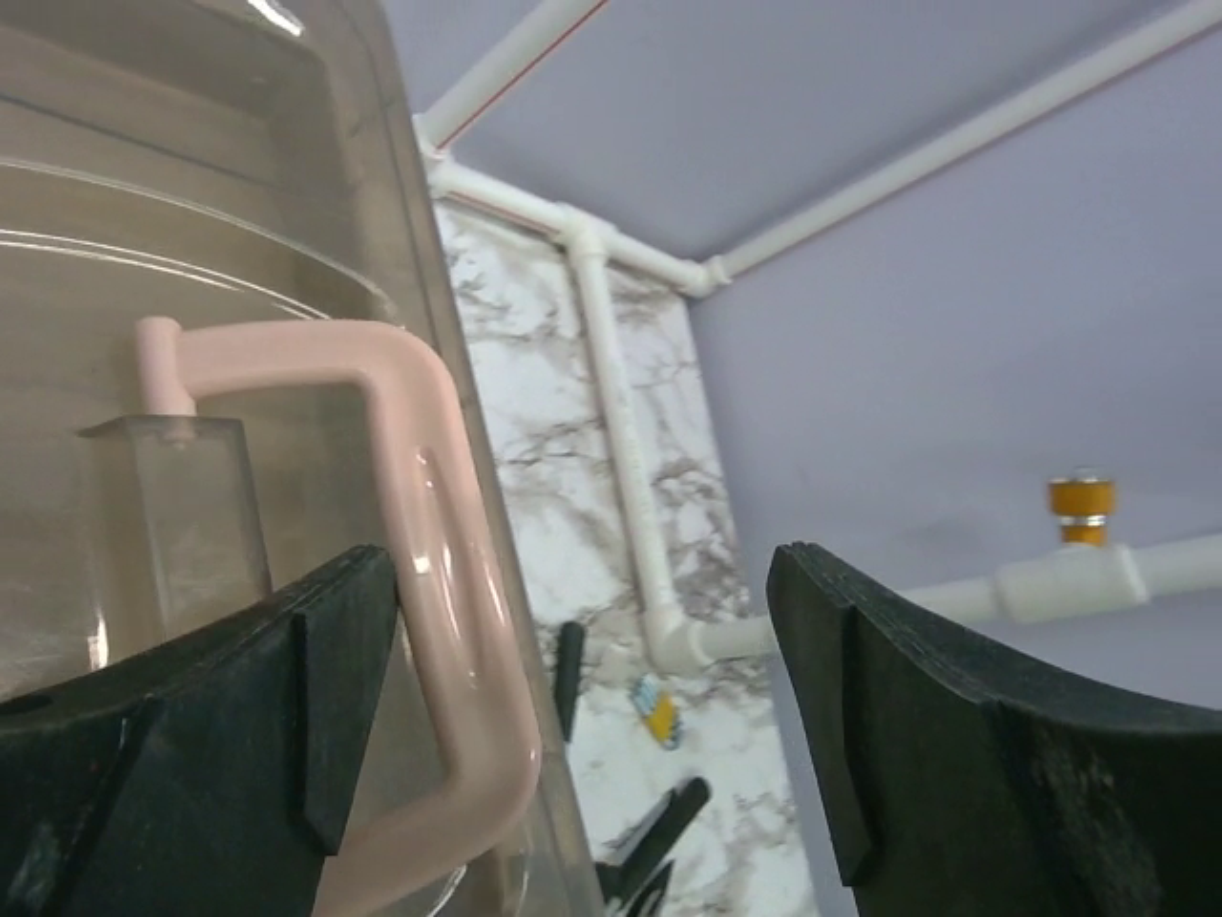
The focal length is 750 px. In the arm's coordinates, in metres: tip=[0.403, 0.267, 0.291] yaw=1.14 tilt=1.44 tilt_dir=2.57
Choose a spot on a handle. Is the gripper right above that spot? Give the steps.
Handle: pixel (451, 597)
Going straight down, the gripper lands at: (124, 730)
Error right in the picture ≈ -0.015 m, ignoring height (the point only appears right of the landing spot because of the viewpoint)
Error up in the picture ≈ -0.006 m, ignoring height (the point only appears above the landing spot because of the viewpoint)
Picture right, in the arm's axes = (cos(yaw), sin(yaw)) = (cos(1.14), sin(1.14)) = (0.418, 0.909)
Picture up, in the arm's axes = (-sin(yaw), cos(yaw)) = (-0.909, 0.418)
Move = error right × picture right + error up × picture up = -0.015 × (0.418, 0.909) + (-0.006) × (-0.909, 0.418) = (-0.001, -0.016) m
New position = tip + move = (0.403, 0.267) + (-0.001, -0.016) = (0.402, 0.251) m
Distance to move = √((-0.001)² + (-0.016)²) = 0.016 m
Lined up (within 0.02 m)? 0.016 < 0.02, so yes
